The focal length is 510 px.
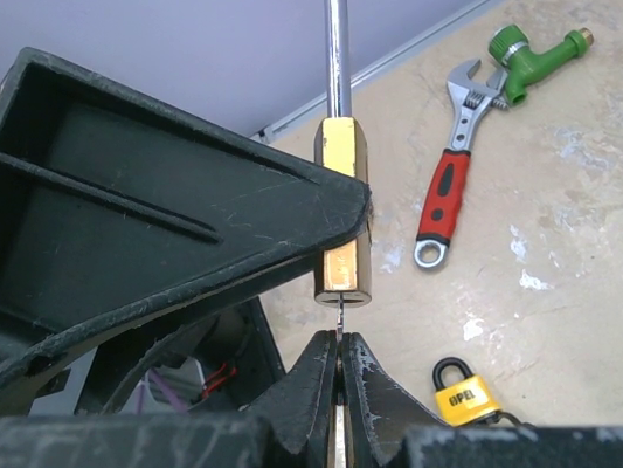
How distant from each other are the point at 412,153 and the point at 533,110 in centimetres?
13.4

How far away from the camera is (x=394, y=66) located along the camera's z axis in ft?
2.139

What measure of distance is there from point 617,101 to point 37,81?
53.5 centimetres

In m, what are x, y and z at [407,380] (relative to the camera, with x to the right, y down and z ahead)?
(0.088, 0.134, 0.454)

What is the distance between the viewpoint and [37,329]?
117 millimetres

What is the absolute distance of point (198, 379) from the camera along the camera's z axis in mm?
532

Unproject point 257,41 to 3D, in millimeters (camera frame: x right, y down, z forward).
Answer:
(-63, -230, 625)

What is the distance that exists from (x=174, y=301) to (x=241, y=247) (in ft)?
0.063

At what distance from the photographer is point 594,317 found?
1.349 ft

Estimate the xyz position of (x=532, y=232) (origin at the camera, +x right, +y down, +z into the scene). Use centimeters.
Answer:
(20.9, -0.2, 46.7)

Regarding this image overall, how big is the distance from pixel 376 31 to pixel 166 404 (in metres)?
0.519

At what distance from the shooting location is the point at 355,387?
95 mm

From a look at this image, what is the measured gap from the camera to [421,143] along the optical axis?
0.564 metres

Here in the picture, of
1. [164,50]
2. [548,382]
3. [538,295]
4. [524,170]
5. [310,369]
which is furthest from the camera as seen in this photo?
[164,50]

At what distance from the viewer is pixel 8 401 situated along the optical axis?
0.115m

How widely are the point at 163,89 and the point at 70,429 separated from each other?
2.123 ft

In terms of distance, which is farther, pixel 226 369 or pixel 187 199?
pixel 226 369

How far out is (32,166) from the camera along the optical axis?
11.2cm

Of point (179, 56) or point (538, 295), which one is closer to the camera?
point (538, 295)

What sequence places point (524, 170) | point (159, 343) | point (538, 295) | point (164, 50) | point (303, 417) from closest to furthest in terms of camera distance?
point (303, 417), point (159, 343), point (538, 295), point (524, 170), point (164, 50)

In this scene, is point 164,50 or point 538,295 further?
point 164,50

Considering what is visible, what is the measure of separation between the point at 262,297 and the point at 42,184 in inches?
17.57

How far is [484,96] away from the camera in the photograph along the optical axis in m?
0.541
